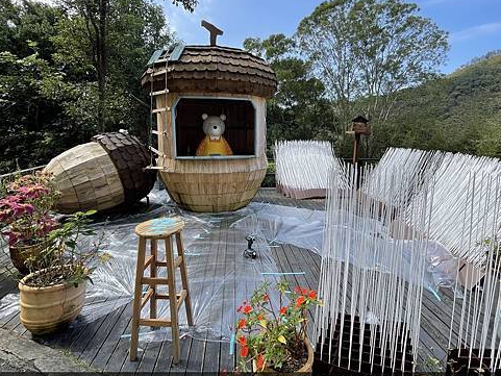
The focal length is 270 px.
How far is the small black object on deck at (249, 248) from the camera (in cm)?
316.4
